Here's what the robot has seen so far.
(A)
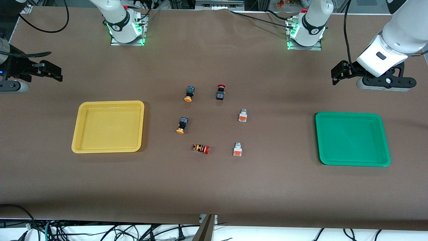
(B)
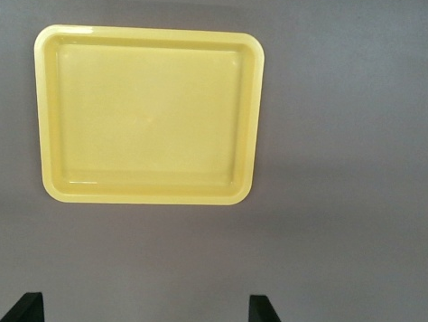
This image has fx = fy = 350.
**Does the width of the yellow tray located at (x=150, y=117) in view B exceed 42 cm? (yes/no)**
no

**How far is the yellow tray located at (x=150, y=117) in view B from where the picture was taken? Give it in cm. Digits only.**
55.4

